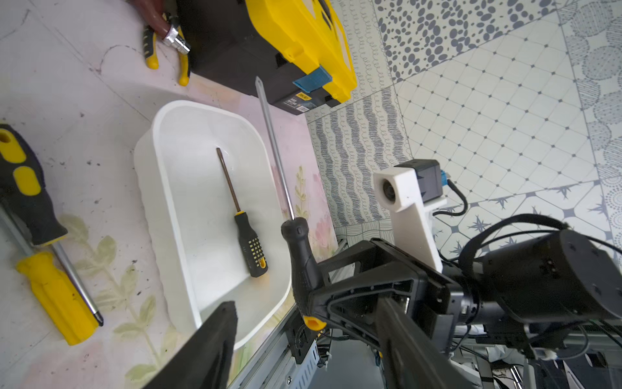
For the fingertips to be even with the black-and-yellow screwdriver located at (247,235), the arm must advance 198 mm.
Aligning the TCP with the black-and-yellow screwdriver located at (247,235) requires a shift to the left.
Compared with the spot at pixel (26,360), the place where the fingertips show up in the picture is higher.
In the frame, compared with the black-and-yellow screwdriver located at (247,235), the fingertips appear lower.
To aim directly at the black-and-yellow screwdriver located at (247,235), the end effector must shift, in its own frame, down.
